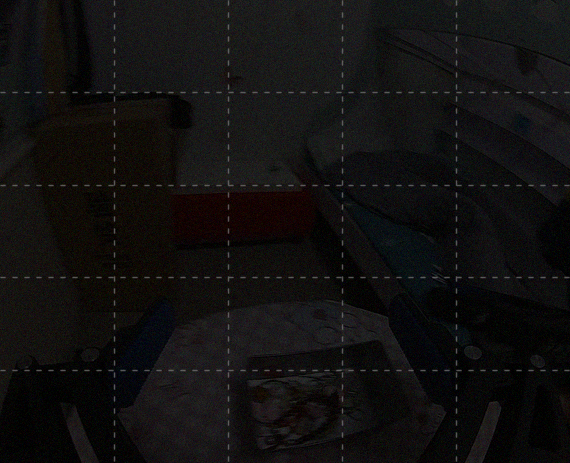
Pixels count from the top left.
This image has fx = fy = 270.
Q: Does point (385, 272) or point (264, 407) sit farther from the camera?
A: point (385, 272)
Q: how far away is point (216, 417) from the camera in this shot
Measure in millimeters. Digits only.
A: 221
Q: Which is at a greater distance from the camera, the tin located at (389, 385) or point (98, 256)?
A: point (98, 256)
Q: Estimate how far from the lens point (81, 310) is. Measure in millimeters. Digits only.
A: 893
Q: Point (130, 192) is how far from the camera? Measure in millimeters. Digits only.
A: 729
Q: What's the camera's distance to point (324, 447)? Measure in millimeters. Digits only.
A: 208
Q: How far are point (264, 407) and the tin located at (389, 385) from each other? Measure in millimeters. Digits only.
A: 129
